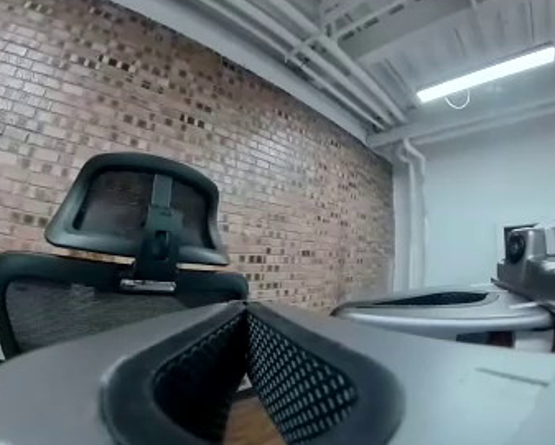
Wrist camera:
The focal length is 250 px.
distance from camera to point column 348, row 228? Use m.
2.478 m

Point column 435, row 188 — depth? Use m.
2.874 m

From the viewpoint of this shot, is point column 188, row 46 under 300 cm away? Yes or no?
yes

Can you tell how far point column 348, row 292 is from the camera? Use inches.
96.6 in

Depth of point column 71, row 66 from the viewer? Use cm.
83.6 cm

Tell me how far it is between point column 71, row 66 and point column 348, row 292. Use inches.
109.3 in

